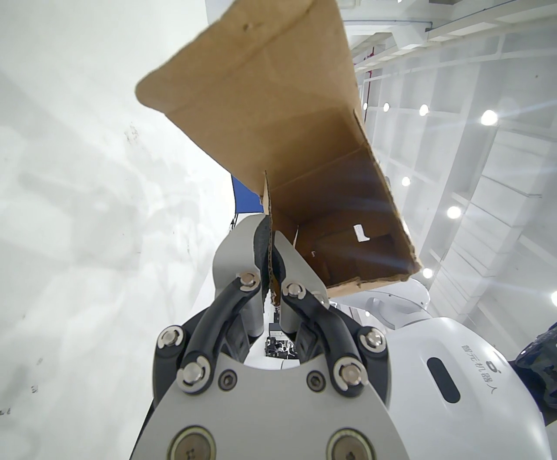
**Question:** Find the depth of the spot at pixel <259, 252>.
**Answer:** 110 millimetres

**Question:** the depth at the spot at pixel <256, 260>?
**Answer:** 104 millimetres

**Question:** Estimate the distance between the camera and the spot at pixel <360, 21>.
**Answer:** 4579 millimetres

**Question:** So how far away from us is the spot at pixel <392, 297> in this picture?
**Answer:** 521 millimetres

